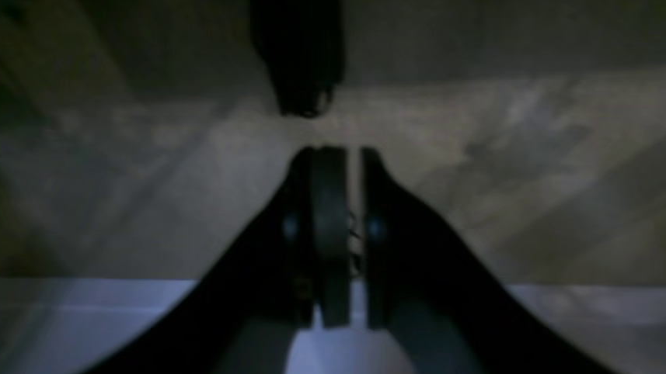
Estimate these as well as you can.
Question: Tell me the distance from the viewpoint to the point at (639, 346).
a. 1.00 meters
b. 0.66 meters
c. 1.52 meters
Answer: a. 1.00 meters

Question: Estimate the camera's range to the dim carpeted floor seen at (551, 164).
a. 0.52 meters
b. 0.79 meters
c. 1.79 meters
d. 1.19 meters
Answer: b. 0.79 meters

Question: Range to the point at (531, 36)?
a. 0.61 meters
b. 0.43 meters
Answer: a. 0.61 meters

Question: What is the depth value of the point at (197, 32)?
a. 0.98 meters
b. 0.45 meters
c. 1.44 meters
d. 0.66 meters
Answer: d. 0.66 meters

